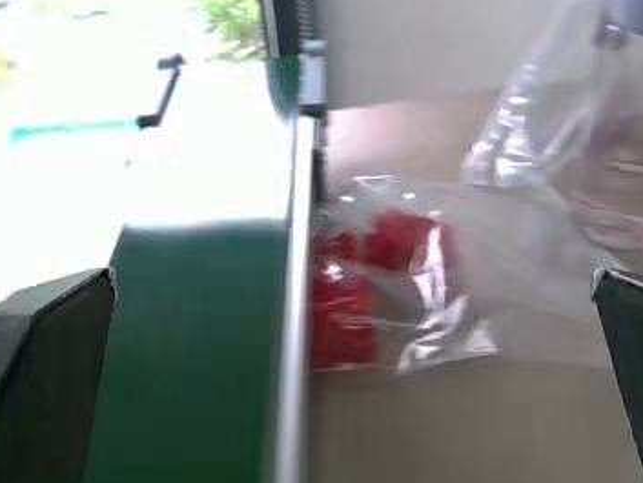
1. How far from the camera would you say the spot at pixel (73, 411) is? No need to be exact.
about 8 cm
2. Where along the depth axis is the spot at pixel (614, 110), counting from the camera? No need to be exact.
about 35 cm
3. Quick one: depth of the spot at pixel (24, 338)? No need to be exact.
about 7 cm
4. Is the spot at pixel (348, 225) less than 80 cm out from the lens? Reply YES or NO.
YES
5. From this vantage point, how far off is the spot at pixel (642, 372)? No need to be exact.
about 9 cm
6. How far is the spot at pixel (243, 462) from where the picture was taken? No need to be exact.
about 22 cm
7. Depth estimate for the spot at pixel (629, 387), please. No need to be exact.
about 10 cm
